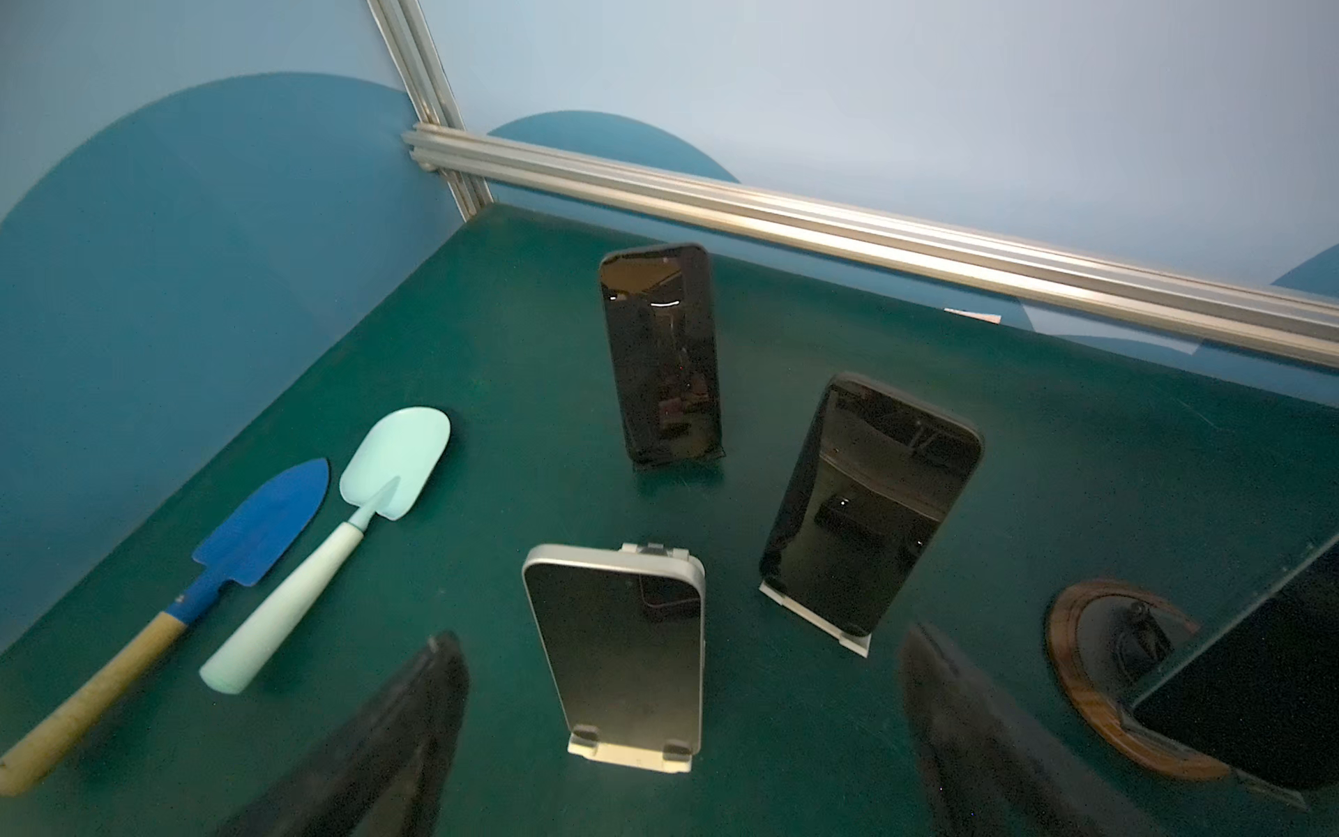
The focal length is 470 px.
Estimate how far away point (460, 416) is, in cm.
41.3
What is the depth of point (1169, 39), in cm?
29.5
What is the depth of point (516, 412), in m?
0.412
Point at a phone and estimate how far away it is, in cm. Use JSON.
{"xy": [653, 280], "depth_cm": 29.4}
